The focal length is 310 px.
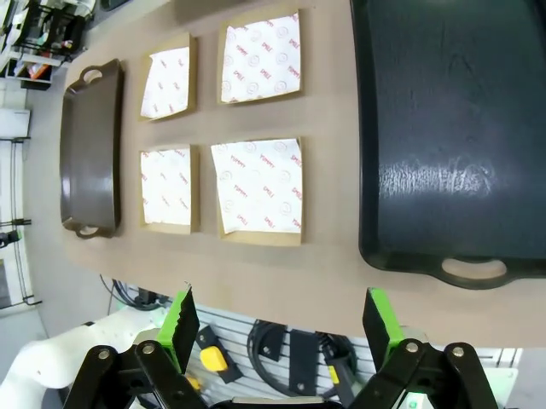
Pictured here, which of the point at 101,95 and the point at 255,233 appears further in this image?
the point at 101,95

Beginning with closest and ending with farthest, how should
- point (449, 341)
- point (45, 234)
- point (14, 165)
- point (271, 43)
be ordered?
point (449, 341)
point (271, 43)
point (45, 234)
point (14, 165)

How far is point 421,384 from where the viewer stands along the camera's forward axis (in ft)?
0.34

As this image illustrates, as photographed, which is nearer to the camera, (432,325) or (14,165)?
(432,325)

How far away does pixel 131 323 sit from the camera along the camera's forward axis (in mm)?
727

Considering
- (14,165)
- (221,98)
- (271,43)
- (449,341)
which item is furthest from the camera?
(14,165)

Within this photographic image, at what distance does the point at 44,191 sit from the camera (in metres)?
2.40

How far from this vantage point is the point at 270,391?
0.64m

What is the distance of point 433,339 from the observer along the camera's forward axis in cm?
34.7

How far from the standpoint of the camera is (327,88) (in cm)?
38.4

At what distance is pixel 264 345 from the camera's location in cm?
62.3

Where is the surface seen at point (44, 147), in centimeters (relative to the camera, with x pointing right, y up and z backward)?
(-220.9, 61.6, -236.1)

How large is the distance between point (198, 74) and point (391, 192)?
0.36 meters

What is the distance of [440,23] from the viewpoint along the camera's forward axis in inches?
11.86

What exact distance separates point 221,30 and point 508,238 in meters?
0.52

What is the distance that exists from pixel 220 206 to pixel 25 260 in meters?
3.81

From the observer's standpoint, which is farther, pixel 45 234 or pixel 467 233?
pixel 45 234

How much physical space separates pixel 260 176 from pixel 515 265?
359 mm

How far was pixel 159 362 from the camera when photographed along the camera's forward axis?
0.321ft

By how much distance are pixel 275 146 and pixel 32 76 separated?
305.5cm

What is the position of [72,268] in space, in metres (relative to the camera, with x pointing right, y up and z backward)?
(-1.722, -0.487, -2.219)

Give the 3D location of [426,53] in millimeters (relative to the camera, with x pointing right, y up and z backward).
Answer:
(189, 197, -317)

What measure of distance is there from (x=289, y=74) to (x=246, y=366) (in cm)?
61.9
